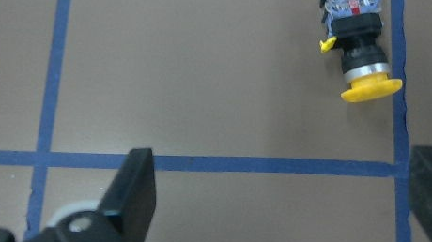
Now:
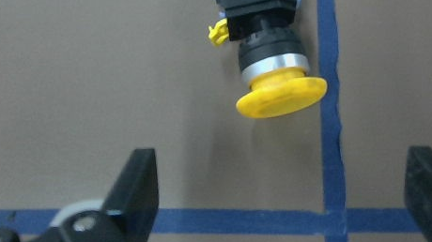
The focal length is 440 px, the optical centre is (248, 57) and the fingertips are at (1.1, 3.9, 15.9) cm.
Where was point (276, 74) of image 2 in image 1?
[370, 77]
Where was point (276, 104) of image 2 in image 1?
[369, 95]
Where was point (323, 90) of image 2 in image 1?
[400, 86]
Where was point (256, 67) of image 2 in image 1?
[356, 71]
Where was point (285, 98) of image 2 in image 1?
[377, 92]
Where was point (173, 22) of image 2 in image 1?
[291, 34]
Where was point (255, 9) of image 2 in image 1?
[356, 33]
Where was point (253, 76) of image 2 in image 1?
[353, 77]
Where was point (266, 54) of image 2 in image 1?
[363, 63]
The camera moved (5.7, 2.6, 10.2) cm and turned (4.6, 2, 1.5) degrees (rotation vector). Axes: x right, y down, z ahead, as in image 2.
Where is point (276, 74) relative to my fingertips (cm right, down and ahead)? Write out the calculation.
In image 1: (370, 77)
Lens distortion: small
Corrected for the turn = (370, 77) rotated by (-4.6, -2, -1.5) degrees = (355, 109)
Disparity in x = 355 - 276 = 79 px
Pixels from centre = 355 - 248 = 107 px
Depth = (focal length · move right - pixels from centre · move ahead) / disparity = (440 · 5.7 - 107 · 10.2) / 79 = (2508 - 1091.4) / 79 = 1416.6 / 79 = 17.9 cm
Right of the camera = (x - centre x) · depth / focal length = (276 - 248) · 17.9 / 440 = 1.1 cm
Down from the camera = (y - centre y) · depth / focal length = (74 - 57) · 17.9 / 440 = 0.7 cm
From the fingertips = (right, down, depth) - fingertips = (1.1, 0.7, 17.9) - (1.1, 3.9, 15.9) = (0.0, -3.2, 2.0) cm
Between the fingers? no
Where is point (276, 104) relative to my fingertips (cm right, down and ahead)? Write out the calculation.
In image 1: (369, 95)
Lens distortion: small
Corrected for the turn = (369, 95) rotated by (-4.6, -2, -1.5) degrees = (355, 127)
Disparity in x = 355 - 276 = 79 px
Pixels from centre = 355 - 248 = 107 px
Depth = (focal length · move right - pixels from centre · move ahead) / disparity = (440 · 5.7 - 107 · 10.2) / 79 = (2508 - 1091.4) / 79 = 1416.6 / 79 = 17.9 cm
Right of the camera = (x - centre x) · depth / focal length = (276 - 248) · 17.9 / 440 = 1.1 cm
Down from the camera = (y - centre y) · depth / focal length = (104 - 57) · 17.9 / 440 = 1.9 cm
From the fingertips = (right, down, depth) - fingertips = (1.1, 1.9, 17.9) - (1.1, 3.9, 15.9) = (0.0, -2.0, 2.0) cm
Between the fingers? no
